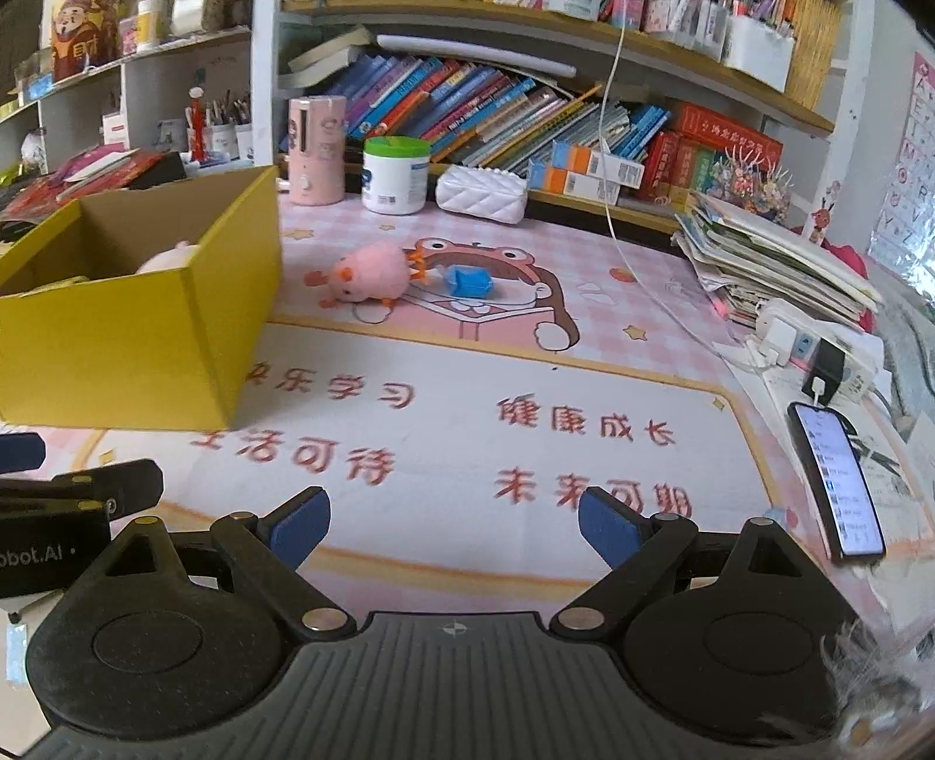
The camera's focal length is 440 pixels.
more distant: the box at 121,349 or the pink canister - the pink canister
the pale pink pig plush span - 8.5 cm
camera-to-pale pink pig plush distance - 36.4 cm
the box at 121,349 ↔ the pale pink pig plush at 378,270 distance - 22.3 cm
